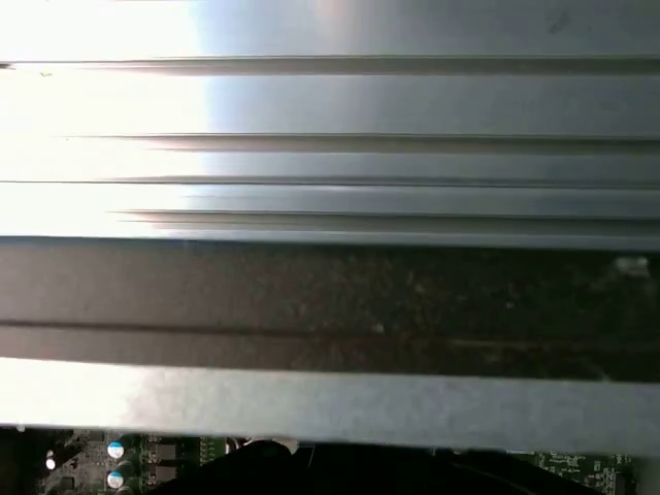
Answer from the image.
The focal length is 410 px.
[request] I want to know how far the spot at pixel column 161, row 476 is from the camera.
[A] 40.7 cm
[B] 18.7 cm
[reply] B
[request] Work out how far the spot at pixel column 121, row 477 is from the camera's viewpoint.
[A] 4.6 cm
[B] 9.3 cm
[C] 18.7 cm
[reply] C
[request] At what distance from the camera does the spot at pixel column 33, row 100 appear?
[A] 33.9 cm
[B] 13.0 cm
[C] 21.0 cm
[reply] C
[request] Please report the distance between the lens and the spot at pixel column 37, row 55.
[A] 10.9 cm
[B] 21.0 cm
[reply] B
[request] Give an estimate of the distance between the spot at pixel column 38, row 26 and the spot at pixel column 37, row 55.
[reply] 1.5 cm
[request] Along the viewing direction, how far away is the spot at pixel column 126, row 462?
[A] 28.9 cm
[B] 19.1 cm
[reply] B
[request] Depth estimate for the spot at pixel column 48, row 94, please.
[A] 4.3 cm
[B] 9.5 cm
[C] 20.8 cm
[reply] C
